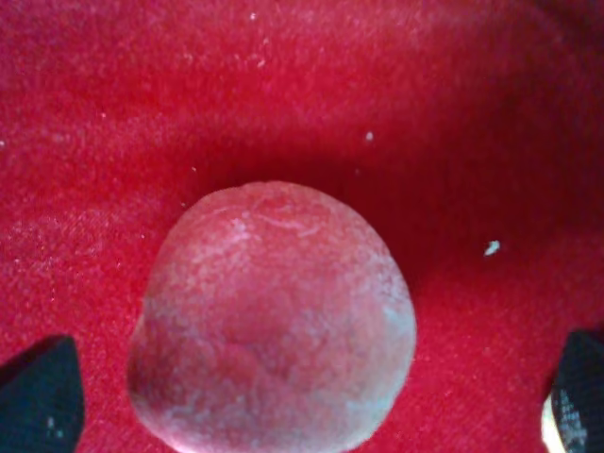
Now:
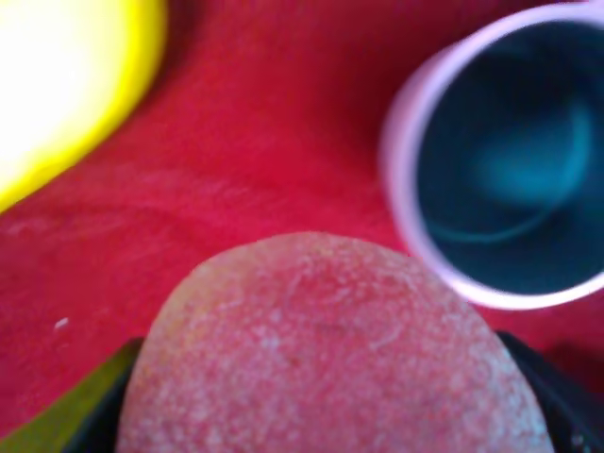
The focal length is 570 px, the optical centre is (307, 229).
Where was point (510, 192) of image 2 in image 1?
out of view
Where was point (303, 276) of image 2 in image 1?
moved
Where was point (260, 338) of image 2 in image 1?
moved
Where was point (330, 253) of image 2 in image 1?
moved
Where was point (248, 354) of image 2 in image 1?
moved
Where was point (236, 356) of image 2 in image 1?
moved
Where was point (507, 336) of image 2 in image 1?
on the gripper
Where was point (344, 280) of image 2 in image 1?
moved
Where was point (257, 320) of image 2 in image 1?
moved
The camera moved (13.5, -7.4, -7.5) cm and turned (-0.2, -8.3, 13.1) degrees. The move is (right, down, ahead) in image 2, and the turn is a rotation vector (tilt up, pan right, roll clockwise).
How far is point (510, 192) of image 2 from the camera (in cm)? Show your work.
Same point in image 1: out of view, so can't triangulate
Depth by eye ≈ 22.3 cm
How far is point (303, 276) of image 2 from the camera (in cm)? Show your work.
Same point in image 1: it moved, so can't triangulate
Depth by eye ≈ 8.1 cm
